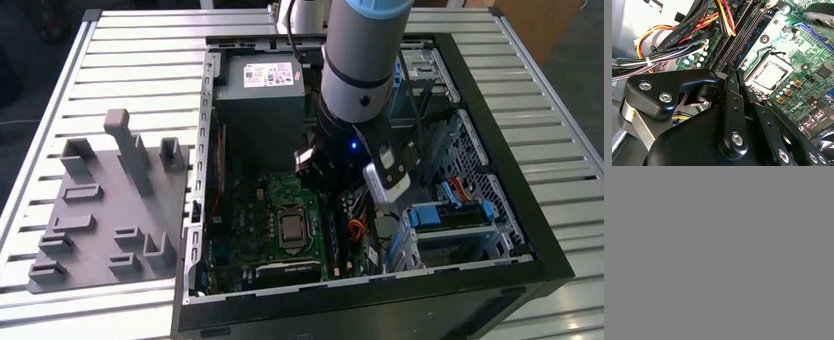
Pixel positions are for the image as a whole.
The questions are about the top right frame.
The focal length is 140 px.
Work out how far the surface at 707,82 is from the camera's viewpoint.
105 millimetres.
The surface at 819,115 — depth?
232 millimetres.
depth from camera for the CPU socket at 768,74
192 millimetres.
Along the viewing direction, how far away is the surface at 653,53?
122 millimetres.
